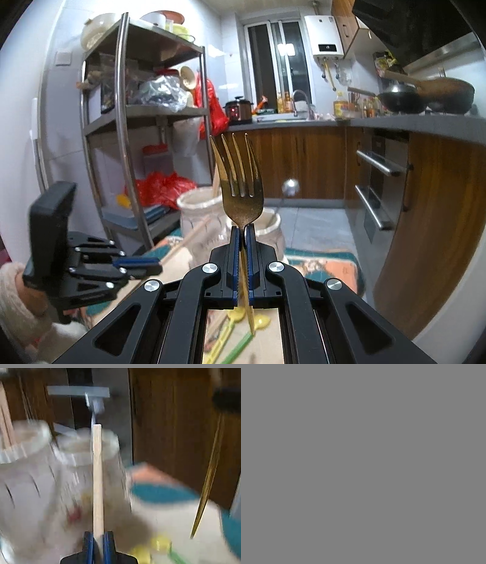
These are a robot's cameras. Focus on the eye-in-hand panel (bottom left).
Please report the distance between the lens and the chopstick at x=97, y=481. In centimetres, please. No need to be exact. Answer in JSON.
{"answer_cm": 14}

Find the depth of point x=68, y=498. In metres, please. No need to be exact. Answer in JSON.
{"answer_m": 0.21}

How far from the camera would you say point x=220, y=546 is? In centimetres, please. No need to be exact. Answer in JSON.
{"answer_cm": 25}

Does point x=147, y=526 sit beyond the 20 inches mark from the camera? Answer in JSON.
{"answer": false}

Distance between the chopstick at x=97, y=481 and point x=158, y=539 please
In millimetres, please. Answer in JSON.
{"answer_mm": 163}

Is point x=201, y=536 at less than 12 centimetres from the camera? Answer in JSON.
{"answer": false}

